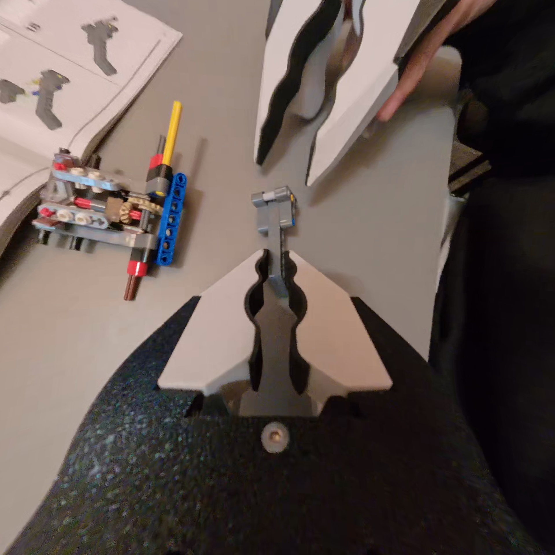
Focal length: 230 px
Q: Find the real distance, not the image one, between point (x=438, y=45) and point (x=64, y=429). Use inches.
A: 12 inches
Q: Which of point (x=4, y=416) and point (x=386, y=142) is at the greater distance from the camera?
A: point (x=386, y=142)
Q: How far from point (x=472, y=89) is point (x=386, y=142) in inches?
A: 3 inches
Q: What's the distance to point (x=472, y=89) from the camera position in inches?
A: 8 inches
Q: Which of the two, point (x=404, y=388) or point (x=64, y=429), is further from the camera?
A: point (x=64, y=429)
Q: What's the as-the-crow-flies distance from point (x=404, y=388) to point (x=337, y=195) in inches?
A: 6 inches
